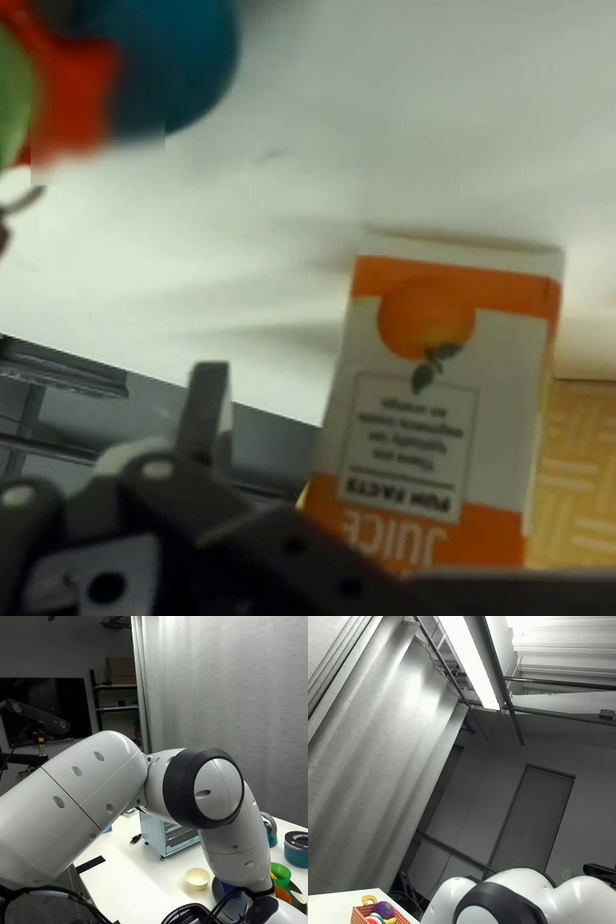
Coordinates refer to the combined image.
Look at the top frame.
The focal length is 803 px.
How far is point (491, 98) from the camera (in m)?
0.101
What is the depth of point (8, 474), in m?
2.433
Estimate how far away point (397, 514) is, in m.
0.139
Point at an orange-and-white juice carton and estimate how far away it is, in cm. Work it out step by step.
Location: (425, 400)
Edge pixels: (330, 388), (540, 417)
Span in the image = √((540 - 330)² + (417 - 388)²) = 212 px
Physical span ≈ 3.8 cm
Distance from the camera = focal length × physical span / span in the image = 803 × 3.8 / 212 = 14.4 cm
